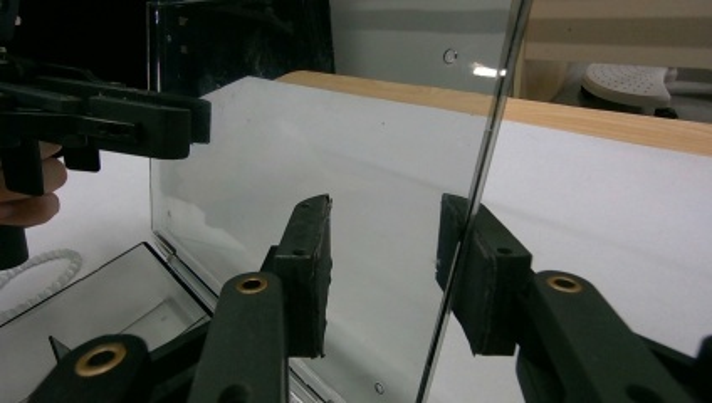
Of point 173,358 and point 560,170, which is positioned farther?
point 560,170

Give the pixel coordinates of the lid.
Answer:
(336,141)

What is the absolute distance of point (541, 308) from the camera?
0.06 metres

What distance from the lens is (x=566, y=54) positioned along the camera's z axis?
1195 millimetres

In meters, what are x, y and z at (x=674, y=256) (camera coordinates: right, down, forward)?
(0.168, 0.029, 0.191)

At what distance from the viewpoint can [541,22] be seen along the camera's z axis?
1.19 m

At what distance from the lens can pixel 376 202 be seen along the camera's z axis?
97mm

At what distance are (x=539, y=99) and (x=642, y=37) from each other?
48.8 centimetres

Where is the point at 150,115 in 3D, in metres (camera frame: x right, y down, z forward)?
(-0.087, -0.037, 0.154)

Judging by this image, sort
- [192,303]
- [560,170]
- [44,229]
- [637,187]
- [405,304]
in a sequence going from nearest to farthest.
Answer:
1. [405,304]
2. [192,303]
3. [637,187]
4. [560,170]
5. [44,229]

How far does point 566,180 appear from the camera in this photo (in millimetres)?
256

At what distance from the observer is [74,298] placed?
189 mm

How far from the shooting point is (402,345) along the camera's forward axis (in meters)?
0.10

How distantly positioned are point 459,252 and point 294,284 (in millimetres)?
37

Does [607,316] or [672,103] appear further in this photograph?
[672,103]

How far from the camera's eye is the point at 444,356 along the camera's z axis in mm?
169

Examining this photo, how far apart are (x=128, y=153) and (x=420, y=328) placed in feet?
0.47
